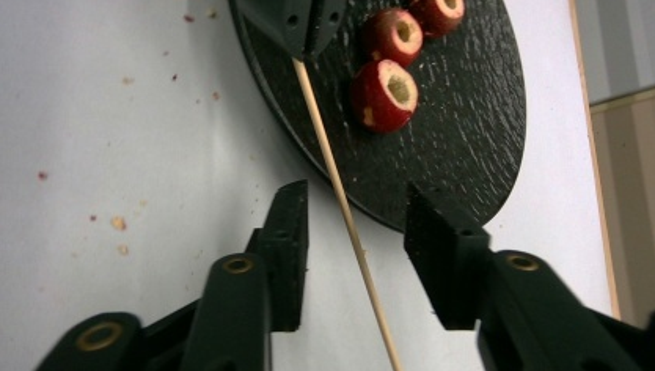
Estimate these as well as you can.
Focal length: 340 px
Prompt: Estimate the camera's range to point column 654, row 198. Reply in plain English.
Response: Looks like 1.151 m.

Prompt: Estimate the camera's range to point column 442, row 255. Reply in plain English.
Response: Looks like 0.079 m.

Prompt: Estimate the camera's range to point column 340, row 191. Reply in plain English.
Response: Looks like 0.125 m.

Prompt: Estimate the camera's range to point column 36, row 252. Reply in plain English.
Response: Looks like 0.091 m.

Prompt: Estimate the camera's range to point column 410, row 55. Reply in plain English.
Response: Looks like 0.159 m.

